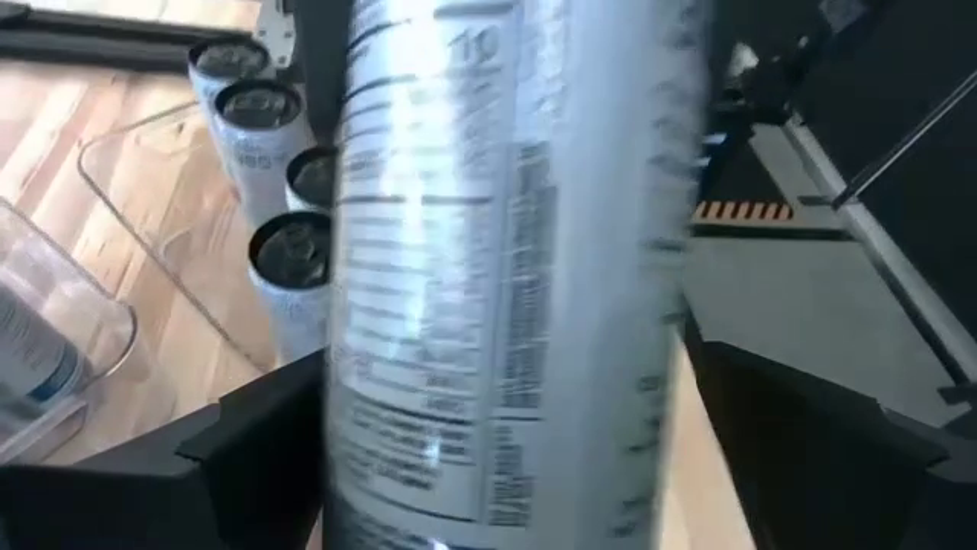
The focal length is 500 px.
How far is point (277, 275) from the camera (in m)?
0.254
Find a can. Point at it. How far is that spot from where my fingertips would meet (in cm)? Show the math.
Where the fingertips would meet: at (537, 365), depth ≈ 11.0 cm
Can: at (489, 275), depth ≈ 6.0 cm
Ahead = object depth − fingertip depth = 6.0 − 11.0 = -5.0 cm
Right of the fingertips ≈ -1.0 cm
Down from the fingertips ≈ -1.9 cm
Straight-line distance = √(ahead² + right² + down²) = √((-5.0)² + (-1.0)² + (-1.9)²) = 5.4 cm
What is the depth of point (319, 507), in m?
0.085
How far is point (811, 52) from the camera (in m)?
0.624
